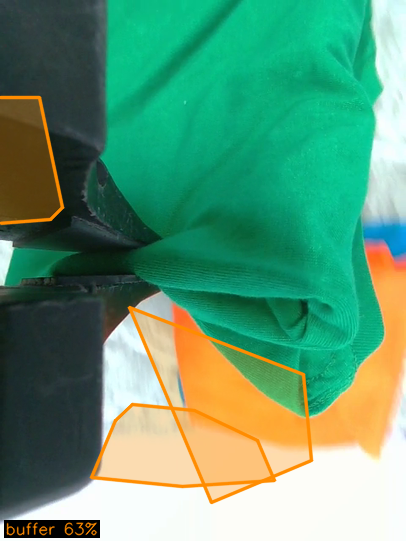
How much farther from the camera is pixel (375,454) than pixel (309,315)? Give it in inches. 8.2 inches
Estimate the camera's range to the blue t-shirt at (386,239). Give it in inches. 11.1 inches
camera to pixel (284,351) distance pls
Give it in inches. 4.2 inches
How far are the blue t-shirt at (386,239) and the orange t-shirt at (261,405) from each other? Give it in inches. 7.4 inches
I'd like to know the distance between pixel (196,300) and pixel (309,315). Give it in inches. 1.4 inches
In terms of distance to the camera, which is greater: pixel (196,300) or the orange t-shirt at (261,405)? the orange t-shirt at (261,405)
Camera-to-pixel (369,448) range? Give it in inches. 12.1 inches
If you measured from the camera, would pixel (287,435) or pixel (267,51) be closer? pixel (267,51)
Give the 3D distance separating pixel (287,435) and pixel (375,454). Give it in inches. 3.2 inches
